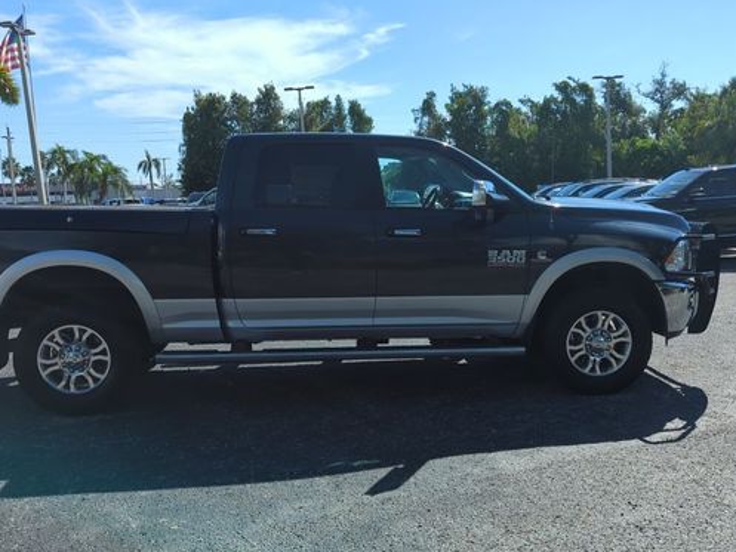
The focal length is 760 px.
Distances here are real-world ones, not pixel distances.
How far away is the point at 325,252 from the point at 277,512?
217 centimetres

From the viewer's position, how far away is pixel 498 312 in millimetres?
5801

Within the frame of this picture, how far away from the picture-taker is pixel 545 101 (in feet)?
167

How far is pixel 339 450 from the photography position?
4841 millimetres

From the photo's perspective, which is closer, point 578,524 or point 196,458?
point 578,524

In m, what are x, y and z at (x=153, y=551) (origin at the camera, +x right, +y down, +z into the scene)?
(-1.01, 1.30, 3.56)

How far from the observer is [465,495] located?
163 inches

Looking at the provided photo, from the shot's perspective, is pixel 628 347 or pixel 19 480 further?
pixel 628 347

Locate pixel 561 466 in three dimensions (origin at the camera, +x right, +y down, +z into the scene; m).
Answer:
(1.15, 1.13, 4.51)

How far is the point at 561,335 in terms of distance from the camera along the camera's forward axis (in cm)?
579

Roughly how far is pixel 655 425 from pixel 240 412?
9.69 ft

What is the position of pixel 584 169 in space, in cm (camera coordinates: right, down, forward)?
(1415, -698, 5038)

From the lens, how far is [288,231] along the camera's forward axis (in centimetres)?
556

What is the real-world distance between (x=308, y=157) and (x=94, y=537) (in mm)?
3163

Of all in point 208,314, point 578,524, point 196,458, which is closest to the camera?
point 578,524

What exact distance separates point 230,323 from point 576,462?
8.58 feet

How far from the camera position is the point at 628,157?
164 feet

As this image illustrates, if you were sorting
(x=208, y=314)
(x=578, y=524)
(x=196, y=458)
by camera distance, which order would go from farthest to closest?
(x=208, y=314)
(x=196, y=458)
(x=578, y=524)

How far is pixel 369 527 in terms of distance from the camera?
12.4ft

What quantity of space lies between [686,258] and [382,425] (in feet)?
8.94

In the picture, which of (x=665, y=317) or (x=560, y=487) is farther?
(x=665, y=317)

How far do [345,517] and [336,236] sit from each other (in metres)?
2.29

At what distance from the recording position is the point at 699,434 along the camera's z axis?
5.02 metres
